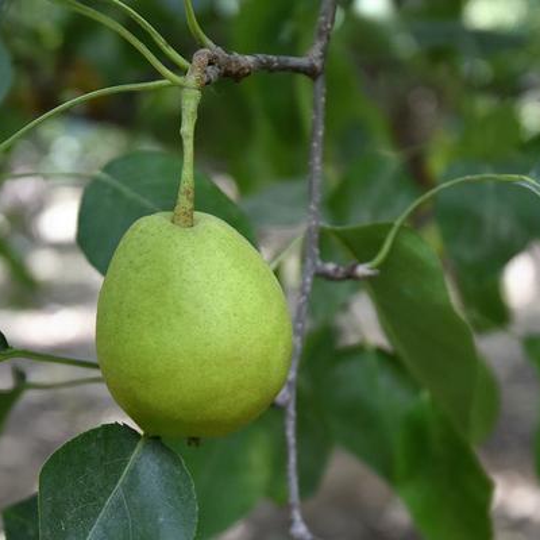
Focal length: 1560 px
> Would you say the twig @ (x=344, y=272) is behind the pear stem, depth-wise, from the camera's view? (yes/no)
Yes
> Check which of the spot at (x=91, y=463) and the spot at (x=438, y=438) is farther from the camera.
spot at (x=438, y=438)
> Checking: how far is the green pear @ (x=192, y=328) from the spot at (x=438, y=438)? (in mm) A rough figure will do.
260
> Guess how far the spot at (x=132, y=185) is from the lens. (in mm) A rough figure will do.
519
